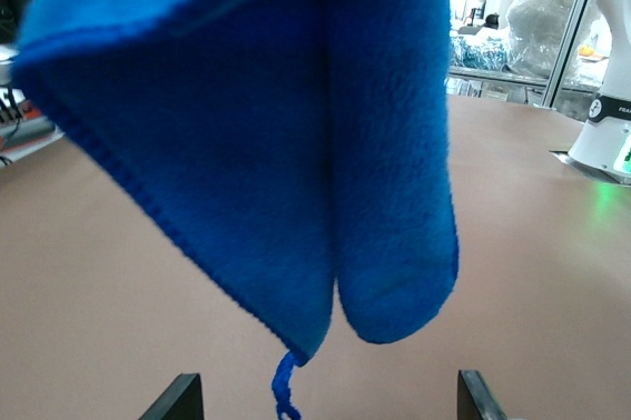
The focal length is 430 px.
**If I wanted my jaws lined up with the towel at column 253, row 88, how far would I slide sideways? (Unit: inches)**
Relative to the jaws, the side-to-side position of the towel at column 253, row 88 is 0.8 inches left.

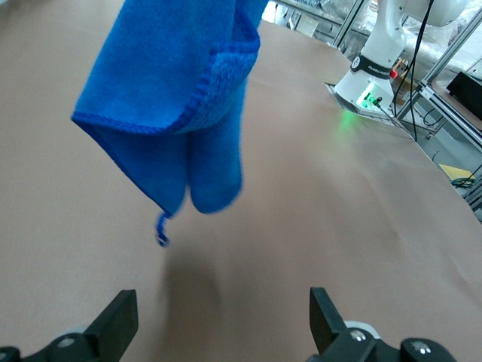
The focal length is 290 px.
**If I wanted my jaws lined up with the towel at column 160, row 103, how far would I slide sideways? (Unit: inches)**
Relative to the jaws, the side-to-side position of the towel at column 160, row 103 is 1.6 inches left.

